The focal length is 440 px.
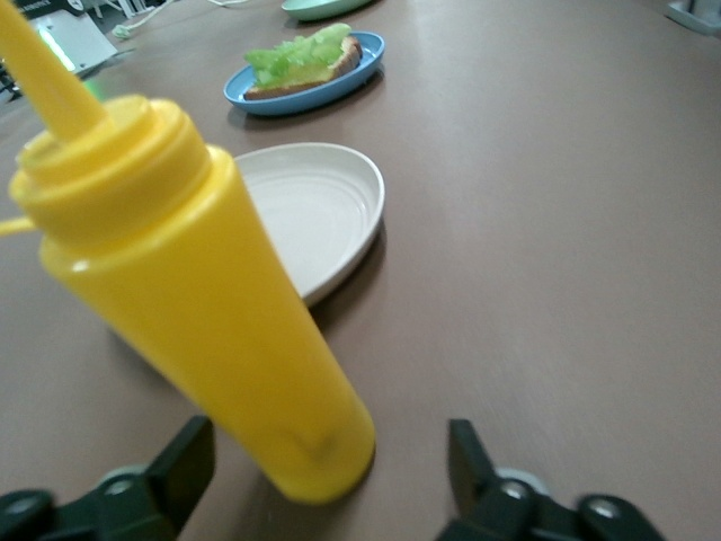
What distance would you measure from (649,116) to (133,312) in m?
0.358

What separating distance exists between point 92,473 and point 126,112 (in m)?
0.201

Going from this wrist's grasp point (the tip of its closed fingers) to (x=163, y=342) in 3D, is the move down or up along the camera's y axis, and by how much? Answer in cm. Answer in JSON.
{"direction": "up", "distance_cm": 4.4}

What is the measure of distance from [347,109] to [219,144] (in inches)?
5.59

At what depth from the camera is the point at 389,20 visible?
0.654 meters

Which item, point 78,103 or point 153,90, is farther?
point 153,90

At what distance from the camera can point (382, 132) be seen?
15.51 inches

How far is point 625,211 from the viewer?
24.9 cm

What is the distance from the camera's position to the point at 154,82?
0.726 metres

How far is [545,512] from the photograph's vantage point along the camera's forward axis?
10.4 centimetres

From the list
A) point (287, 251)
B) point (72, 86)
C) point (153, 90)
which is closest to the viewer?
point (72, 86)

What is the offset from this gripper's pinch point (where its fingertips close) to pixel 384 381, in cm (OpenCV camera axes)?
(2.1, -0.8, 4.2)

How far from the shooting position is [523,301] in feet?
0.723

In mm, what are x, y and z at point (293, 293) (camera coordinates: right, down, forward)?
(-19, 6, 117)

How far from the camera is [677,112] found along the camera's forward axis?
0.306m

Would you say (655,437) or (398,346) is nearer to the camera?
(655,437)

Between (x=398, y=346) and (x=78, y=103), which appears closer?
(x=78, y=103)

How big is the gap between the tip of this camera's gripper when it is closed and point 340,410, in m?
0.024

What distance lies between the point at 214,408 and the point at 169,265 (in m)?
0.053

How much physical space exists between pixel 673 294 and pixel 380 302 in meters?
0.142

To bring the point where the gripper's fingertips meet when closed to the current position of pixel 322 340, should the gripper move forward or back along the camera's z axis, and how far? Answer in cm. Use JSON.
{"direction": "back", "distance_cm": 2.8}

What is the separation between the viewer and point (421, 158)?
1.131ft

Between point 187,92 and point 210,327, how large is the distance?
645mm

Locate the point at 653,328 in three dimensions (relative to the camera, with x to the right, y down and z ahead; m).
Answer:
(0.129, 0.025, 0.192)

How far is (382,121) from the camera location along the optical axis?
0.410 metres

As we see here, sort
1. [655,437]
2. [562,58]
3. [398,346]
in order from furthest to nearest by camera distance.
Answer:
[562,58] → [398,346] → [655,437]

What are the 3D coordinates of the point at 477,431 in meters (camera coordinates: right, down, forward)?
(0.047, 0.065, 0.179)
